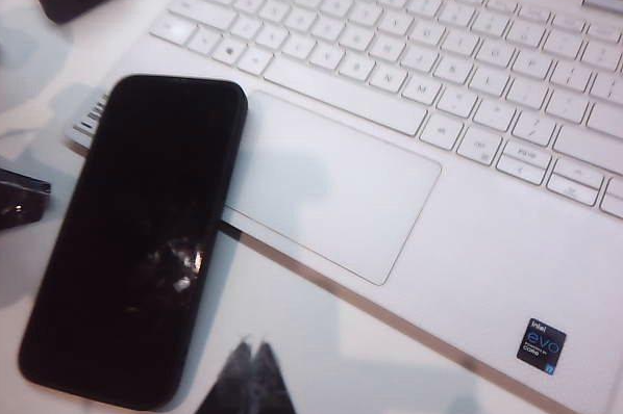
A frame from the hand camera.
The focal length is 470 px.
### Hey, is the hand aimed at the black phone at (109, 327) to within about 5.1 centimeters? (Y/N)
N.

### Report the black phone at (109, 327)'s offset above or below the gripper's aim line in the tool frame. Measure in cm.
9.4 centimeters down.

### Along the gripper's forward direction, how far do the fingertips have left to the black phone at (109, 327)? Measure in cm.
8.3 centimeters.

